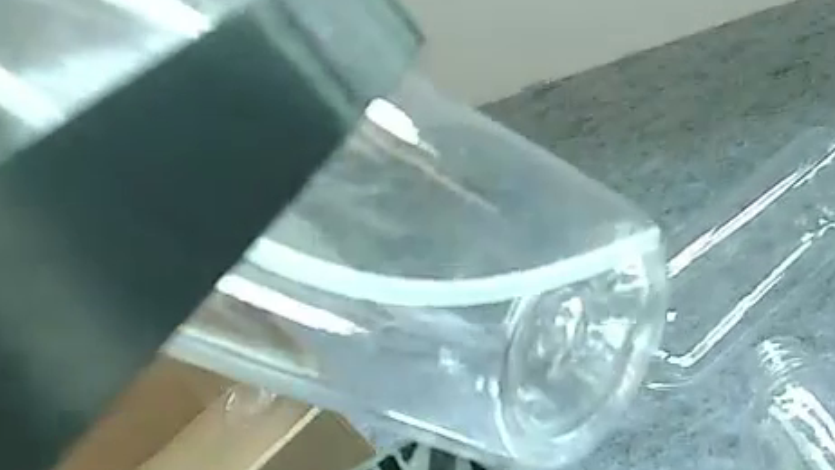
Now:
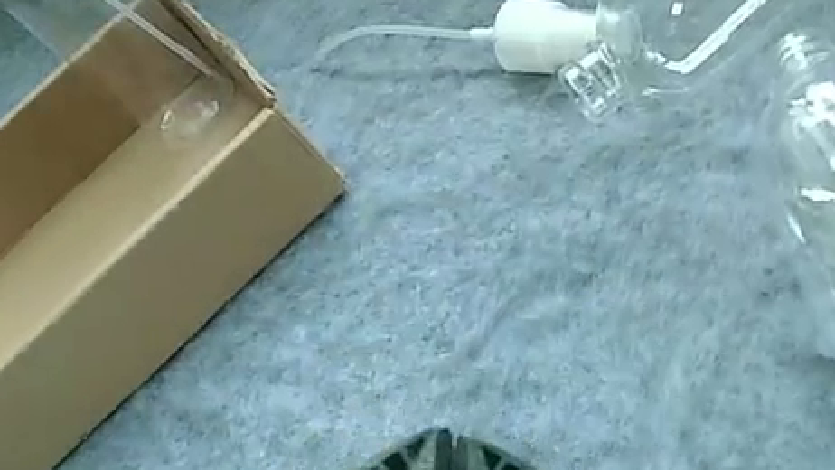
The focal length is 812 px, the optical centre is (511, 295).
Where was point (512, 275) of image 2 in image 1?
out of view
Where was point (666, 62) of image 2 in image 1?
[668, 357]
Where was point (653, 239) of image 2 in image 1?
out of view
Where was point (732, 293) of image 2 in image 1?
out of view
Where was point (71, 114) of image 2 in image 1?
[154, 399]
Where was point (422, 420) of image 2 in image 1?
out of view
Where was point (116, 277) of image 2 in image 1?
out of view
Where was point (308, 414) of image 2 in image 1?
out of view
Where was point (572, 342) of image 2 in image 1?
out of view
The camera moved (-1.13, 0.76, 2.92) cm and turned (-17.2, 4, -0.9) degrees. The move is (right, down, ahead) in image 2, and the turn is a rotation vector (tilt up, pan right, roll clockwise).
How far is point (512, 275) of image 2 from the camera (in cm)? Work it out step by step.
In image 1: out of view, so can't triangulate
Depth ~ 22.6 cm
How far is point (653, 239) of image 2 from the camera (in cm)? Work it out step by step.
In image 1: out of view, so can't triangulate
Depth ~ 21.0 cm
